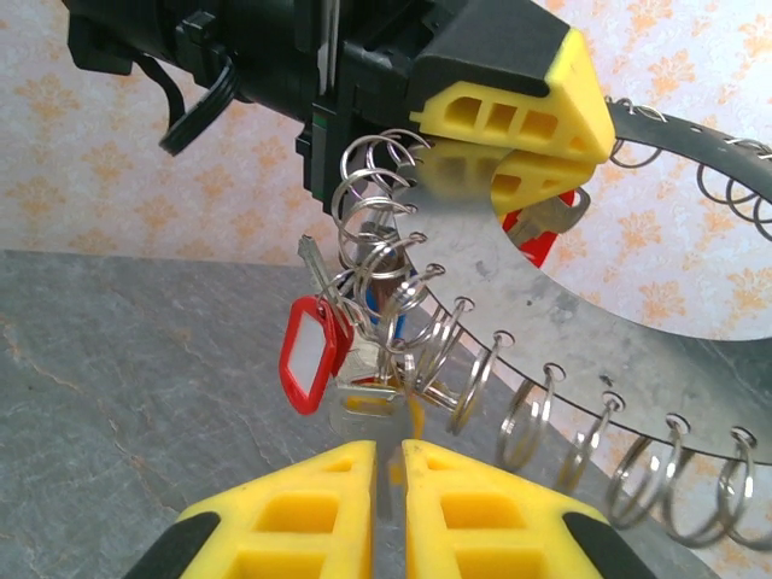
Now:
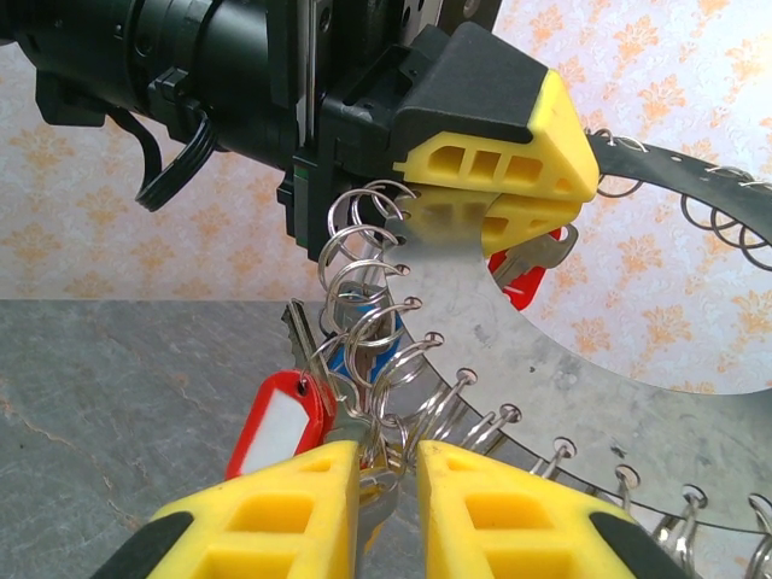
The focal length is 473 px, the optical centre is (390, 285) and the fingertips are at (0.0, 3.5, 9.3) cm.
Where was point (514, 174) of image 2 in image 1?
[529, 130]
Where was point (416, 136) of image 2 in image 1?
[434, 85]
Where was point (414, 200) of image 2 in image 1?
[428, 150]
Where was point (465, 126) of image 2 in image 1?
[482, 76]
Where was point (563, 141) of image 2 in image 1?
[580, 99]
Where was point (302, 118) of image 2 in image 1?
[323, 66]
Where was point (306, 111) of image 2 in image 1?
[328, 60]
